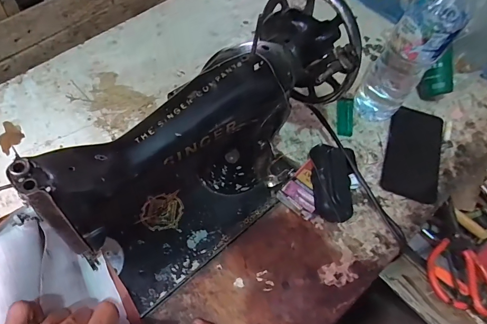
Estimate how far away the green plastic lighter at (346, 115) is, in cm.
51.9
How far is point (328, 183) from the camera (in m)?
0.43
